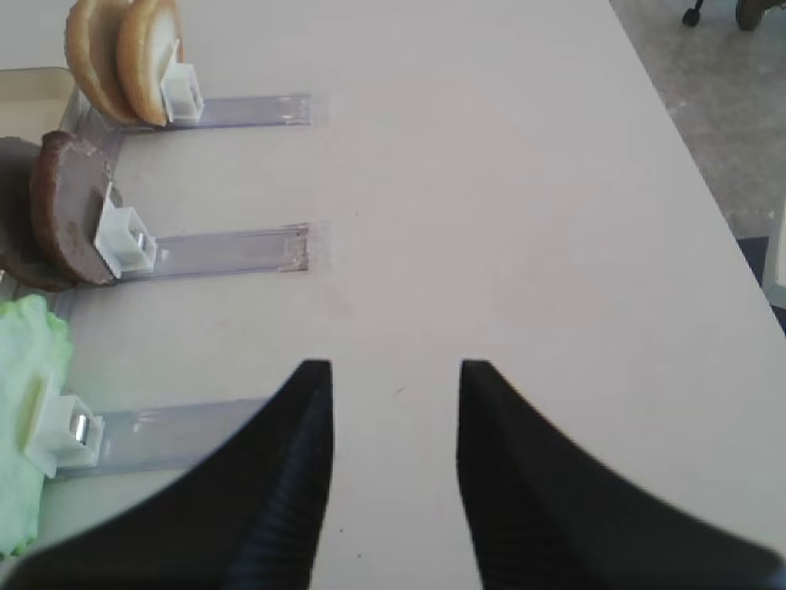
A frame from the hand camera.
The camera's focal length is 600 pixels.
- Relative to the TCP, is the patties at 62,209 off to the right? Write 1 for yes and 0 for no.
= 0
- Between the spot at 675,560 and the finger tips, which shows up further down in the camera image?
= the spot at 675,560
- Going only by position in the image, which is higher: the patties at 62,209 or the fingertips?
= the patties at 62,209
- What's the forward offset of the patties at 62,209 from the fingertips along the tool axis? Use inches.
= 8.6
